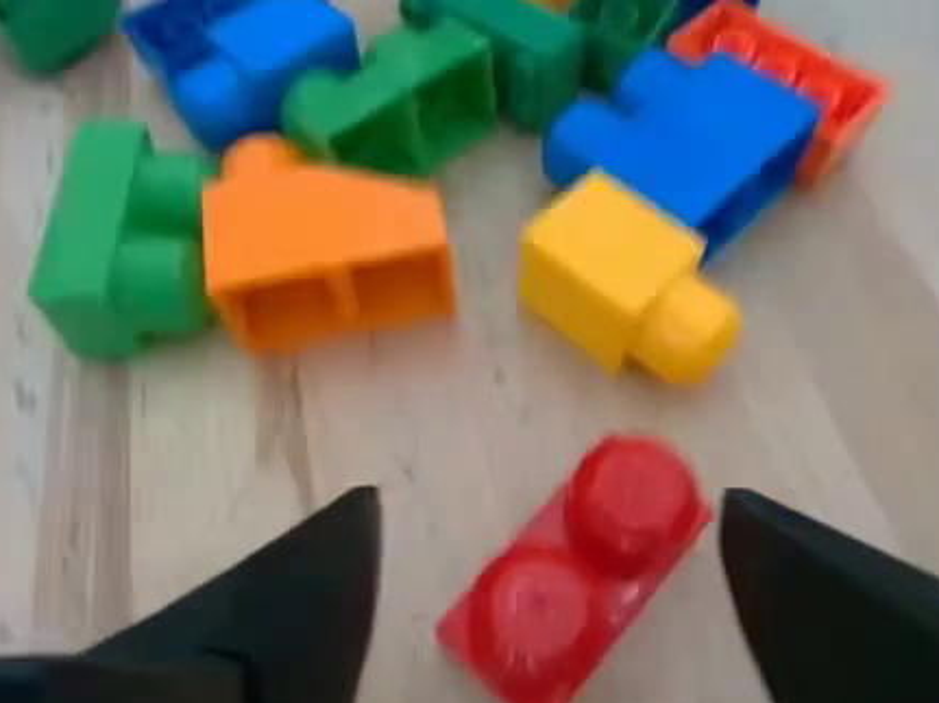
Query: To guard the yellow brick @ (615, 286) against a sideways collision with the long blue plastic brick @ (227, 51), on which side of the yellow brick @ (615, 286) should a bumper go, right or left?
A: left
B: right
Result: A
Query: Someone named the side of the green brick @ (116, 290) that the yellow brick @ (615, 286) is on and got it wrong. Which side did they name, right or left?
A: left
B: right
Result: A
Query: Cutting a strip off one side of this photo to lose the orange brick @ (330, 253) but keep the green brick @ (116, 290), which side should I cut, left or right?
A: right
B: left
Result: A
